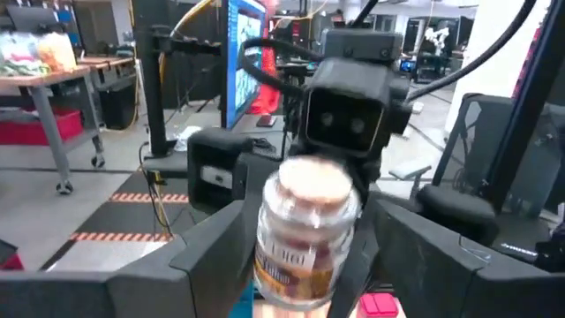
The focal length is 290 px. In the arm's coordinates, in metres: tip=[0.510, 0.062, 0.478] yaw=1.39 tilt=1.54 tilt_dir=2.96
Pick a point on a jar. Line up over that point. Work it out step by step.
Jar: pixel (304, 234)
Spot straight below the gripper: (311, 211)
Offset right in the image ~ -0.003 m
Offset up in the image ~ -0.015 m
Image right, in the arm's axes = (cos(yaw), sin(yaw)) = (cos(1.39), sin(1.39)) = (0.180, 0.984)
Image up, in the arm's axes = (-sin(yaw), cos(yaw)) = (-0.984, 0.180)
Move = offset right * image right + offset up * image up = -0.003 * (0.180, 0.984) + (-0.015) * (-0.984, 0.180) = (0.014, -0.006) m
Target = tip + move = (0.510, 0.062) + (0.014, -0.006) = (0.524, 0.056) m
Distance to move = sqrt(0.014**2 + (-0.006)**2) = 0.015 m
Lined up before the move (within 0.02 m)? 0.015 < 0.02, so yes
